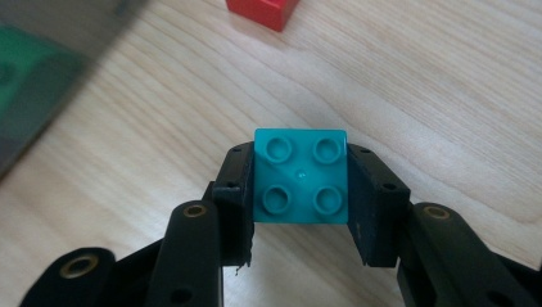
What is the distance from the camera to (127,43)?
0.471 feet

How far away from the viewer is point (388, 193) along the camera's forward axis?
71mm

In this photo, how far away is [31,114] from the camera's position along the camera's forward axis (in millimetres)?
127

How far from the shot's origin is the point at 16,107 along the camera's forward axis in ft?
0.394

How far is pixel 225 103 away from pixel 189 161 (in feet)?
0.107

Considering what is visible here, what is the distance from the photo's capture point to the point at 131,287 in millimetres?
62

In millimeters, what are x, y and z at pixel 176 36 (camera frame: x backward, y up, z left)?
(-143, 60, 49)

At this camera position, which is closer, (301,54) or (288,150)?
(288,150)

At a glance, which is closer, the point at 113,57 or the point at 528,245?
the point at 528,245

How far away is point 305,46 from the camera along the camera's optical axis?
13.9 centimetres

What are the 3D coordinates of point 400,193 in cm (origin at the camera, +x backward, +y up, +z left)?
(-7.1, -1.0, -3.3)

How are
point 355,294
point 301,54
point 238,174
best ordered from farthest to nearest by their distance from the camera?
1. point 301,54
2. point 355,294
3. point 238,174

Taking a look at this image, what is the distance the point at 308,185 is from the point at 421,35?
103 millimetres

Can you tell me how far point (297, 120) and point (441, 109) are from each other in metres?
0.068

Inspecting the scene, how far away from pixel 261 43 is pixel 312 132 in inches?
2.71

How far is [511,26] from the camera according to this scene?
0.445ft

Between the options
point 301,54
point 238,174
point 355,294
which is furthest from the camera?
point 301,54

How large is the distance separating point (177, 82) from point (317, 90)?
0.069 metres

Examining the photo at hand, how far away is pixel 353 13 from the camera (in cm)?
14.1

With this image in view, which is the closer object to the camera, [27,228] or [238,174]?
[238,174]

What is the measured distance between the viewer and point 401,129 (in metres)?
0.130

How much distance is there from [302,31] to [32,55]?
0.123 m

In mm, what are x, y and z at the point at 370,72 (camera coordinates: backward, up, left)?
(-135, 39, -48)
